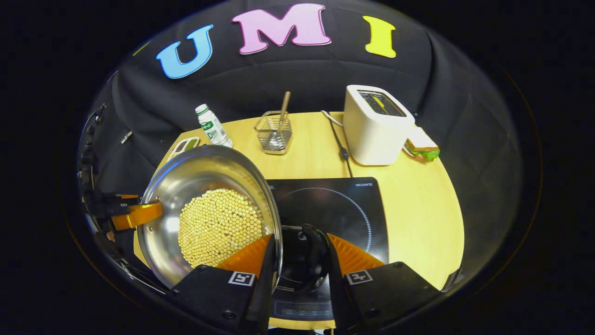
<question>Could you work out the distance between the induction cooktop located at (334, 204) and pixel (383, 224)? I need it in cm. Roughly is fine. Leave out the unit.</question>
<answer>11</answer>
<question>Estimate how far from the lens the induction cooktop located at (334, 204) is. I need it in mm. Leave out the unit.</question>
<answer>270</answer>
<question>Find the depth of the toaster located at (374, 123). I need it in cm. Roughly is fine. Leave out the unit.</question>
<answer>26</answer>
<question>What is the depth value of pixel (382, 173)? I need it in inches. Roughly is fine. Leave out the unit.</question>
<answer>14</answer>
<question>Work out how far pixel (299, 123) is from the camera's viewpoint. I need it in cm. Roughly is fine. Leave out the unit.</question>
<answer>53</answer>
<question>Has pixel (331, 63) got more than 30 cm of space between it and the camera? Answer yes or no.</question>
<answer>Yes.</answer>
